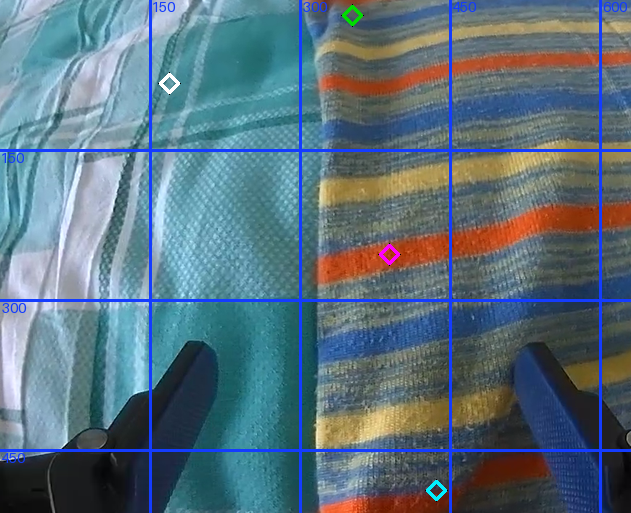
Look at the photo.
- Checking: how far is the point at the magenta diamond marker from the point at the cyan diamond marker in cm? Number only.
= 7.3
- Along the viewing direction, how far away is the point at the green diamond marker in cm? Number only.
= 20.1
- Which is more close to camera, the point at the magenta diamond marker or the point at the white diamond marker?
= point at the magenta diamond marker
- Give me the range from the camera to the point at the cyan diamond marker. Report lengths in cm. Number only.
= 10.6
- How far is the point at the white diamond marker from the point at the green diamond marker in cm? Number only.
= 10.1
